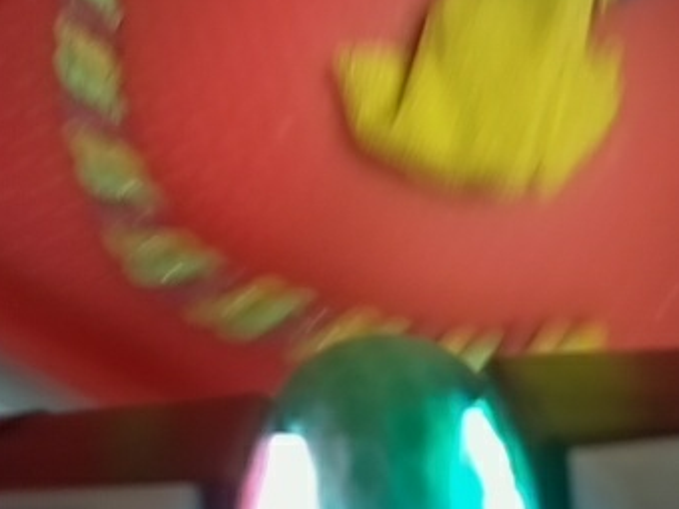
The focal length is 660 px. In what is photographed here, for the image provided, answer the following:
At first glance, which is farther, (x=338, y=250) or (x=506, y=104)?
(x=338, y=250)

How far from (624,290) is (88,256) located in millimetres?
168

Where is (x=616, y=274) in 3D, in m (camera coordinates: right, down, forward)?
(0.088, 0.007, 0.204)

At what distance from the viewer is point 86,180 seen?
190 millimetres

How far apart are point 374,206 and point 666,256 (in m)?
0.095

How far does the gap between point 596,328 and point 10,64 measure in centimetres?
19.9

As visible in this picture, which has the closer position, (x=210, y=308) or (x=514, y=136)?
(x=514, y=136)

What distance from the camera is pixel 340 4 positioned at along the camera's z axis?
0.631ft

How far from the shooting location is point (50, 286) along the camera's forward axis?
0.209 m

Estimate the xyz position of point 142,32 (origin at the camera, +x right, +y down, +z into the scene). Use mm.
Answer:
(-59, -66, 195)

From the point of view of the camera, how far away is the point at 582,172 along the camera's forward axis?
0.199 metres

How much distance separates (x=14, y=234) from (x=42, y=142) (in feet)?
0.098

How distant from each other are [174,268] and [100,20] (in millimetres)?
74

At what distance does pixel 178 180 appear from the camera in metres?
0.202

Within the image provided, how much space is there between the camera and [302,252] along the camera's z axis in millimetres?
204

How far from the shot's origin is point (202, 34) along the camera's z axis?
0.195 metres

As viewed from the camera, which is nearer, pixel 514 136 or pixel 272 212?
pixel 514 136

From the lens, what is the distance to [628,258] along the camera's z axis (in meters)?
0.203

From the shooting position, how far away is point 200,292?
20.3cm

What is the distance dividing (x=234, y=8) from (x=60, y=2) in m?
0.053

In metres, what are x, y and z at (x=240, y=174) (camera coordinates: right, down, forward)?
(-0.030, -0.024, 0.201)
